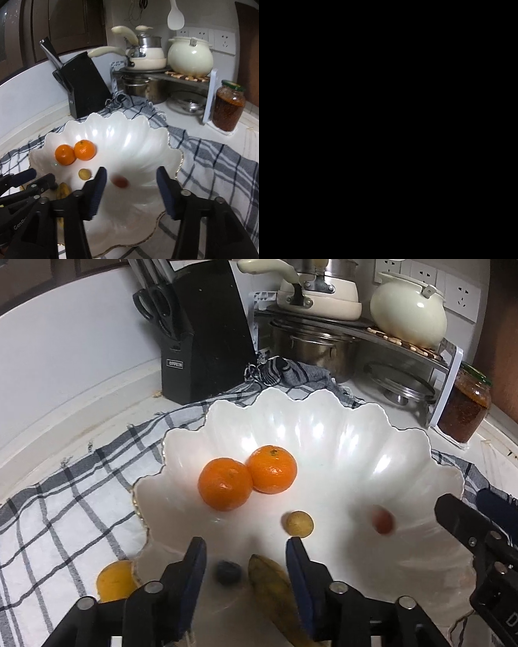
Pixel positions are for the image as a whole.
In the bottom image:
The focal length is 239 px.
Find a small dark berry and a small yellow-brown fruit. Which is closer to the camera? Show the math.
Small dark berry: pixel (227, 572), depth ≈ 16.3 cm
Small yellow-brown fruit: pixel (300, 523), depth ≈ 18.5 cm
Comparison: 16.3 < 18.5
Closer to the camera: small dark berry
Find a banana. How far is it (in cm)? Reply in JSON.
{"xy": [279, 602], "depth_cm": 13.3}
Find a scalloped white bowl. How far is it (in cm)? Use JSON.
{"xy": [421, 448], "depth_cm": 20.2}
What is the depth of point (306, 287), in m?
0.305
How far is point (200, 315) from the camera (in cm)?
25.8
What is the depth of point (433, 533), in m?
0.170
